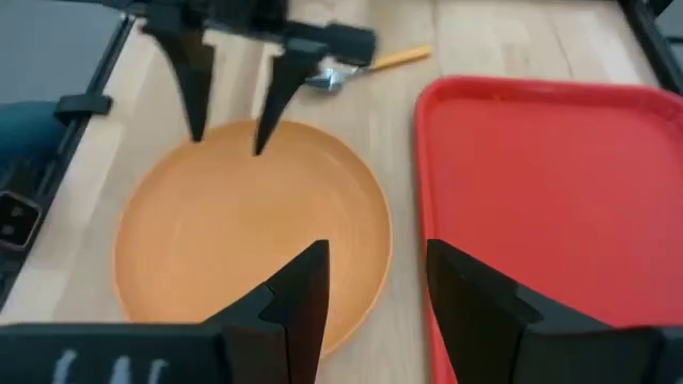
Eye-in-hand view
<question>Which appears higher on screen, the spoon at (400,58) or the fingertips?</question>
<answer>the spoon at (400,58)</answer>
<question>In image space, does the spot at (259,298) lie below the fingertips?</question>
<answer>yes</answer>
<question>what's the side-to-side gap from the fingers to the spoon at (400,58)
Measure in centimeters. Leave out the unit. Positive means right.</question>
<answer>6.3</answer>
